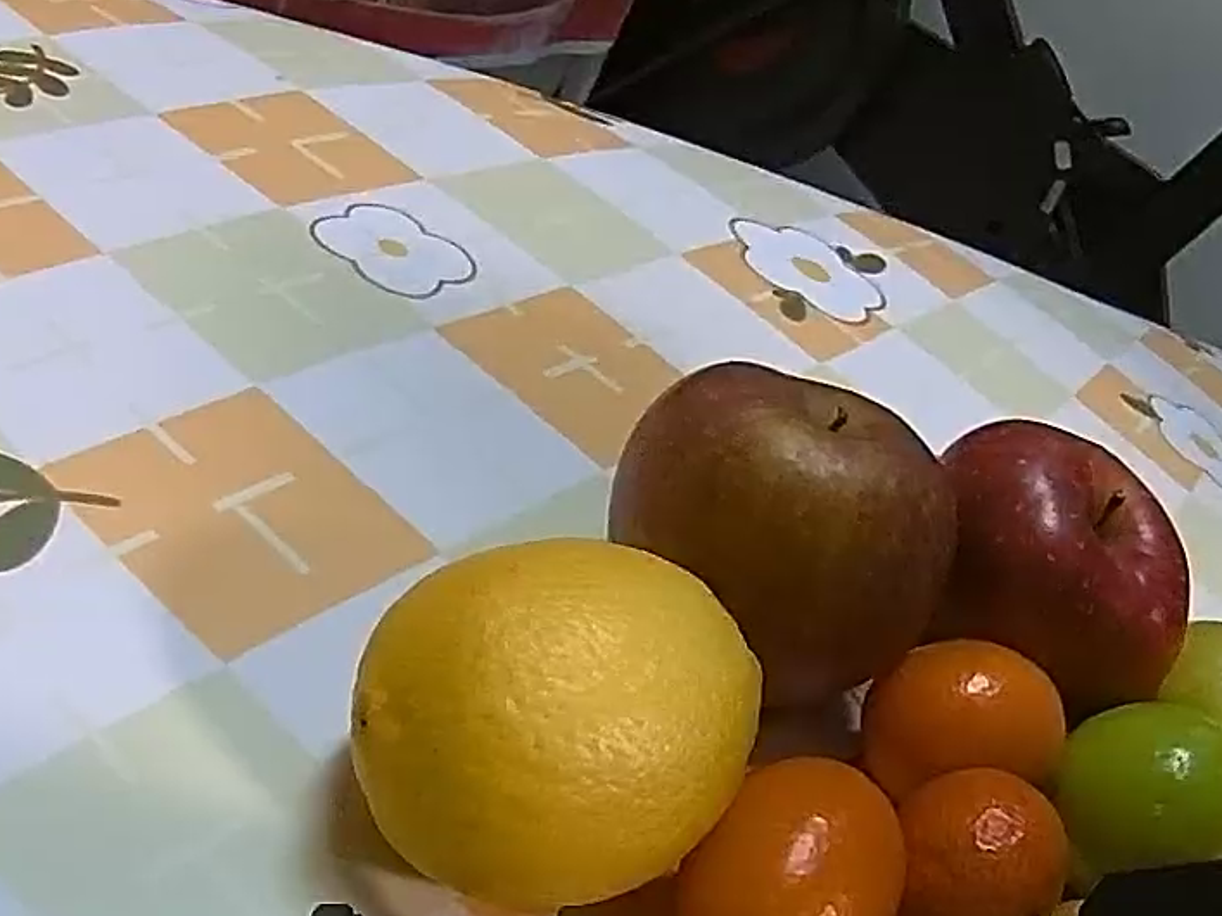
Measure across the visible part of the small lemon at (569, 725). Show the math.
Actual span ≈ 6.0 cm
Endpoints: (351, 725), (756, 725)
Span in the image = 756 − 351 = 405 px
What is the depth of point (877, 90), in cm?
124.6
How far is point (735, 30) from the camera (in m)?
1.274
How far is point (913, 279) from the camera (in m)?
0.435
